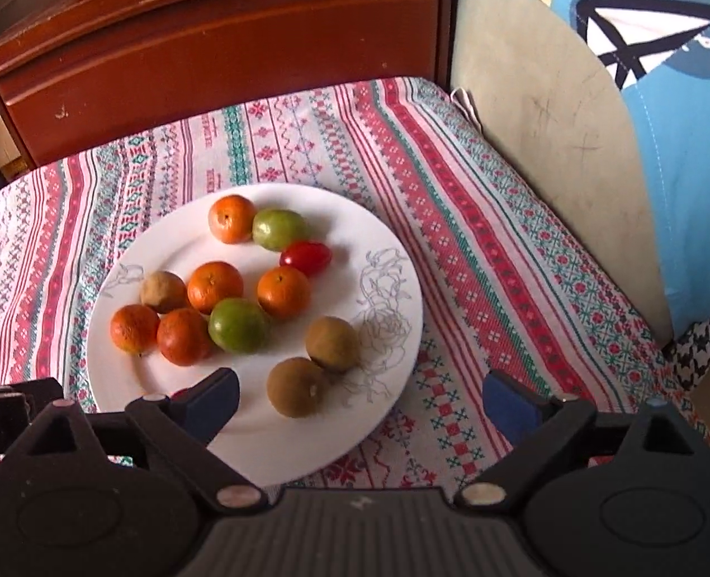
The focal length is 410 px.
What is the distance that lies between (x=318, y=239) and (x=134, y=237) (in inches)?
5.63

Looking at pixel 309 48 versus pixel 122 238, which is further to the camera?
pixel 309 48

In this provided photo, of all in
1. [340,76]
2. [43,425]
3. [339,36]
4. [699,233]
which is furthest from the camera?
[340,76]

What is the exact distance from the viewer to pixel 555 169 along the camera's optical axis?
273 mm

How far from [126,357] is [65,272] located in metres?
0.114

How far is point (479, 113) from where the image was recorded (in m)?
0.358

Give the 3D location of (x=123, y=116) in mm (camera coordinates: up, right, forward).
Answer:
(161, -219, 325)

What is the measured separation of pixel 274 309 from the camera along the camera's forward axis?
0.732 feet

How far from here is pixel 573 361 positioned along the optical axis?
0.210m

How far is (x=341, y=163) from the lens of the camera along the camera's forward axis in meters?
0.323

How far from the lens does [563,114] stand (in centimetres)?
24.5

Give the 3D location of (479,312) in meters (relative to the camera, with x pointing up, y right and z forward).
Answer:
(-0.014, 0.073, 0.236)

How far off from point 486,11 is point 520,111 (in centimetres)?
9.9

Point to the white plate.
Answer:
(143, 387)

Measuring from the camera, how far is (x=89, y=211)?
0.306 metres

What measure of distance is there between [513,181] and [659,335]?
0.503 ft

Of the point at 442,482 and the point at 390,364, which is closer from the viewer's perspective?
the point at 442,482

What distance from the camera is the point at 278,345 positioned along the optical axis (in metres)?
0.228
